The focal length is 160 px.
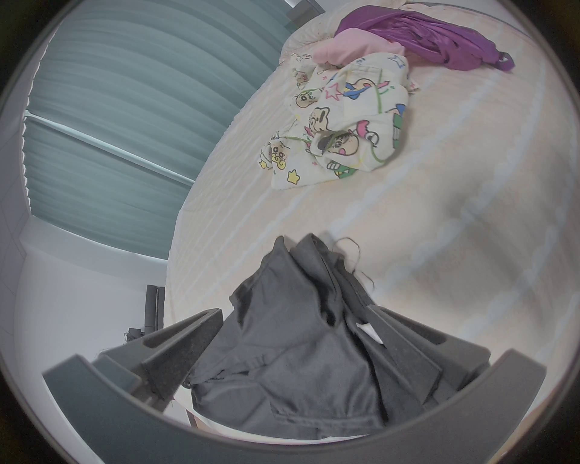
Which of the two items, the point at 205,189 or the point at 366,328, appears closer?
the point at 366,328

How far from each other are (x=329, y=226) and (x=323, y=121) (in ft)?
0.404

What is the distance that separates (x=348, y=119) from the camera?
134 mm

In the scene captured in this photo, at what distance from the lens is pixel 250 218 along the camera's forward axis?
310 millimetres

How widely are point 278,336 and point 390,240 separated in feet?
0.557

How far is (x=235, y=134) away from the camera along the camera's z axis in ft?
2.169

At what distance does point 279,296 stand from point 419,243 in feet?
0.546

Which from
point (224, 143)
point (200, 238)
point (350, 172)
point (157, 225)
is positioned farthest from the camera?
point (157, 225)

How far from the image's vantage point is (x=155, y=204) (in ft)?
4.783

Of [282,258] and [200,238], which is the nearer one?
[282,258]

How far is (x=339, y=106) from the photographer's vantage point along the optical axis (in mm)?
139

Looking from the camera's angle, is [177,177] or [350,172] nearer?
[350,172]

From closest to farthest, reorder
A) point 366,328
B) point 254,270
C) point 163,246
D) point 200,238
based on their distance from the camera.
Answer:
point 366,328, point 254,270, point 200,238, point 163,246

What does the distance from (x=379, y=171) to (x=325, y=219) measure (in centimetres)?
8.5

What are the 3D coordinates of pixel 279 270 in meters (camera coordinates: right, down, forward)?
(-0.013, 0.051, 0.201)

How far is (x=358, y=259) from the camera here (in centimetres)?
14.9

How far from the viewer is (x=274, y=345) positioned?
17.2 cm

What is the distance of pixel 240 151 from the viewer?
505mm

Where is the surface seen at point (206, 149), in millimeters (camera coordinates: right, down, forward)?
(-778, -774, 1265)

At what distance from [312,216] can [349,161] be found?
0.082 meters

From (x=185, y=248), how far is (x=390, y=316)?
834 mm

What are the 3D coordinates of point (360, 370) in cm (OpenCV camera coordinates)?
(6.2, 12.2, 10.2)

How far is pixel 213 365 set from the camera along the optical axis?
0.252 metres
